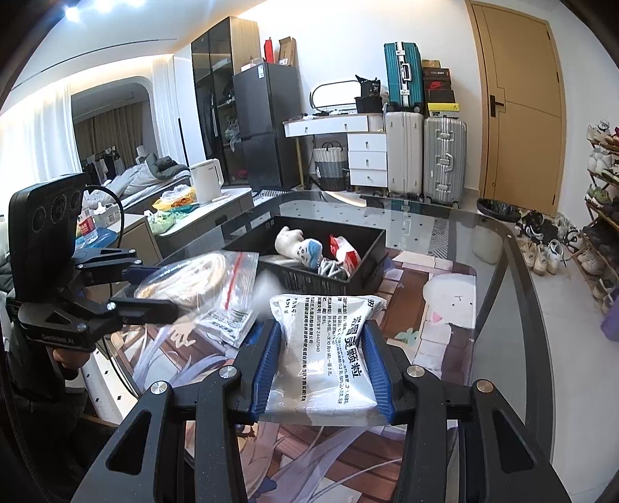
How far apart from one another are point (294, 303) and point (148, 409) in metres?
0.092

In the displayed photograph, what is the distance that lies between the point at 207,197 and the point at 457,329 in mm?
1268

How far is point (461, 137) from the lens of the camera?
1360 millimetres

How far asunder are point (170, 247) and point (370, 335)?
101.4 cm

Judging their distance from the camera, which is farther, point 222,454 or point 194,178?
point 194,178

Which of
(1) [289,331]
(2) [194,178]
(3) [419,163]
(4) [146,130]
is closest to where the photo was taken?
(1) [289,331]

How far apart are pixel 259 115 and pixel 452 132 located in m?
1.816

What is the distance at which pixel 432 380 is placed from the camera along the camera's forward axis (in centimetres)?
6.7

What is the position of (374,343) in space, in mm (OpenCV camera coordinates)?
(28, 39, 94)

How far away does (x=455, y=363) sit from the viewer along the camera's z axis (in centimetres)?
18.4

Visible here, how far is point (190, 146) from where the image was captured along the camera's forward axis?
2915mm

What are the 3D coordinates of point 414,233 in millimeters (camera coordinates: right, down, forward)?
(212, -38, 450)

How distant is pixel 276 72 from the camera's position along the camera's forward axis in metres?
1.922

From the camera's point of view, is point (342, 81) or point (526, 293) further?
point (342, 81)

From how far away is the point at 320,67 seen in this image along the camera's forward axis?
6.528 feet

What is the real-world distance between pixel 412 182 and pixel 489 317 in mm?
1797

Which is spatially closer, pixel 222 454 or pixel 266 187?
pixel 222 454

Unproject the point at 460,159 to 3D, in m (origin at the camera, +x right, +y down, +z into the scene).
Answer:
(1.124, -0.721, 1.447)

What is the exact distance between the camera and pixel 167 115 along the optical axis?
8.743ft

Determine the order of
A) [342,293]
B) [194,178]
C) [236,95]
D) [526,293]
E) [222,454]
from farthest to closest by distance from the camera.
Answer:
[236,95], [194,178], [526,293], [342,293], [222,454]

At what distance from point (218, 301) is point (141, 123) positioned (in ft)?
17.649

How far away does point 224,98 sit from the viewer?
233.7cm

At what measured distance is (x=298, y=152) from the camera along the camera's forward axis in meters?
2.382
